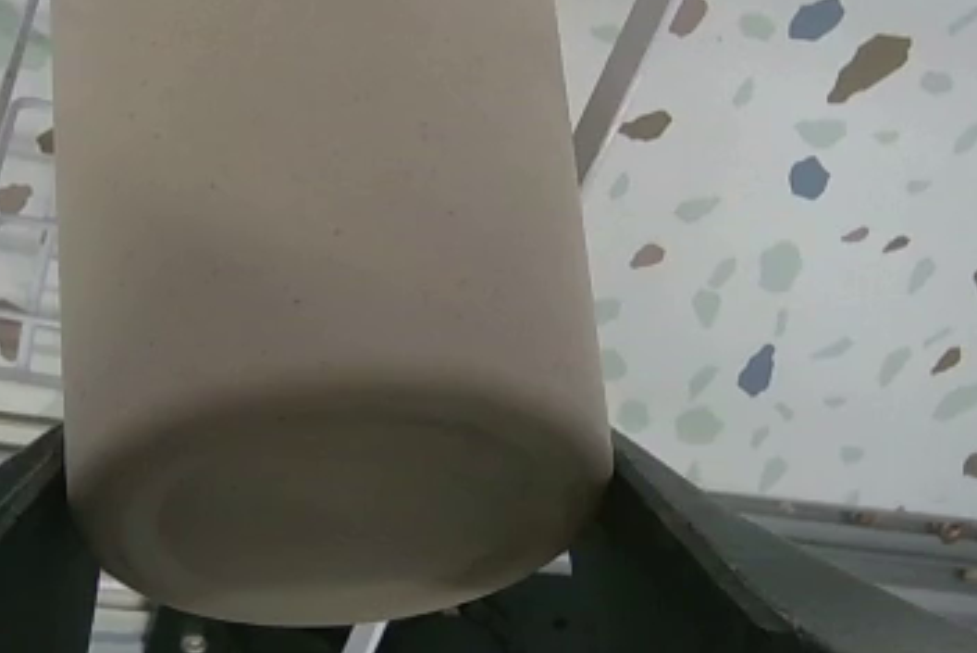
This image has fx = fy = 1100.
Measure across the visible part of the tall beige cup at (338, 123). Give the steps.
Real size ≈ 6.3 cm
Opposite edges: (55, 160), (564, 95)
Size in the image = √((564 - 55)² + (160 - 95)²) = 513 px
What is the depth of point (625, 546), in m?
0.117
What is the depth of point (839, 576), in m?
0.092
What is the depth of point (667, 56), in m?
0.300
